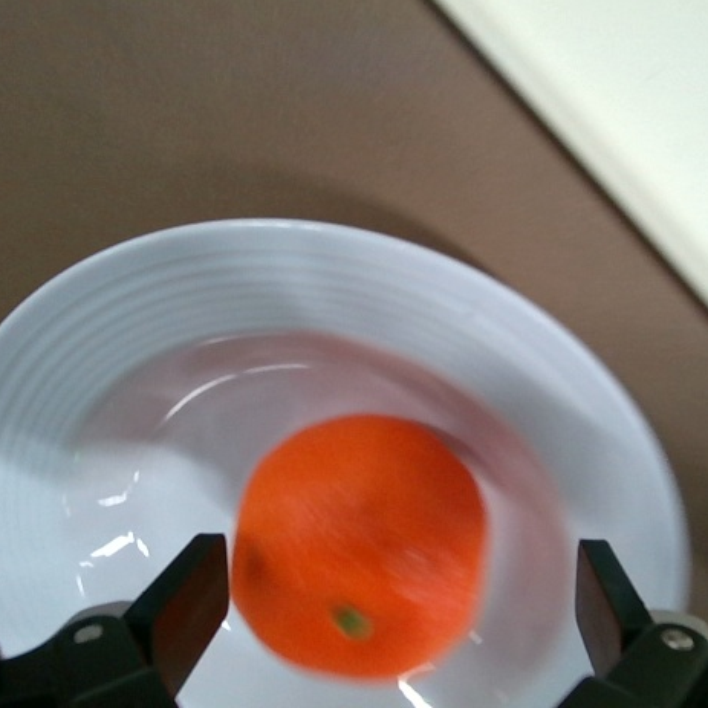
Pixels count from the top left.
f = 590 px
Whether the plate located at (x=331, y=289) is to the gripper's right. no
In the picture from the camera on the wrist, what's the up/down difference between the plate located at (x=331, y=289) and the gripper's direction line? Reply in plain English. A correction of 7.8 centimeters up.
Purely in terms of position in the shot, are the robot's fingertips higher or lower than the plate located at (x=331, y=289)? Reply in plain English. The robot's fingertips are lower in the shot.
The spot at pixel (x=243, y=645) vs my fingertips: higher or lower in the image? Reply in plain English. The spot at pixel (x=243, y=645) is lower in the image.
